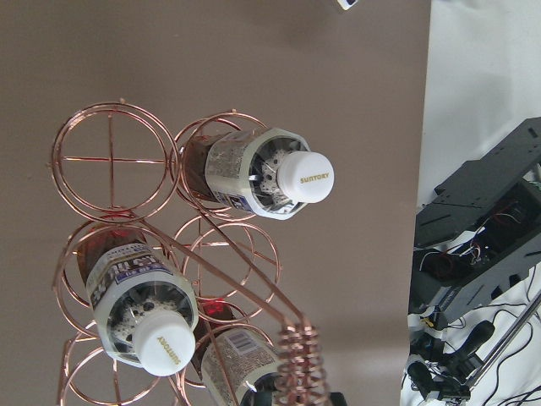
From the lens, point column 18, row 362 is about 19 inches away.
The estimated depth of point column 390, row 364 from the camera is 26 inches.
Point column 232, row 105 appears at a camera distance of 21 inches.
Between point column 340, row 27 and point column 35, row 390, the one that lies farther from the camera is point column 340, row 27.
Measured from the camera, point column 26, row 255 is 19 inches away.
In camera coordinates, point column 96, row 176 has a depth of 19 inches.
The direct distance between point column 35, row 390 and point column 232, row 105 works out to 17 inches.
